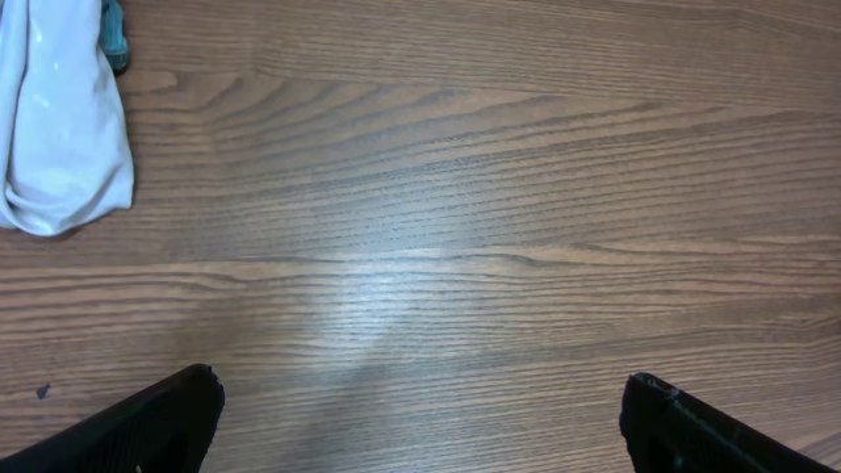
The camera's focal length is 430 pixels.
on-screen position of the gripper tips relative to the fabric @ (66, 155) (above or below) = Below.
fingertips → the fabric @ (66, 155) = 0.232 metres.
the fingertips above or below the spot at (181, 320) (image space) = Below.
